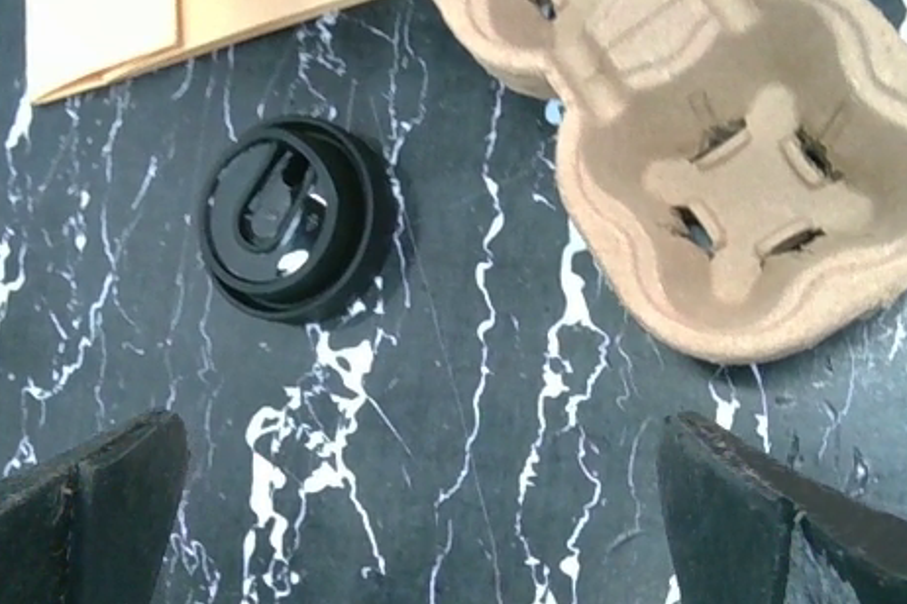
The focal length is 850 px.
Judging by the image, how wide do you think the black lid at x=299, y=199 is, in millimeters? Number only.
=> 85
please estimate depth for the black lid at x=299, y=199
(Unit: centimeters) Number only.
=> 34.8
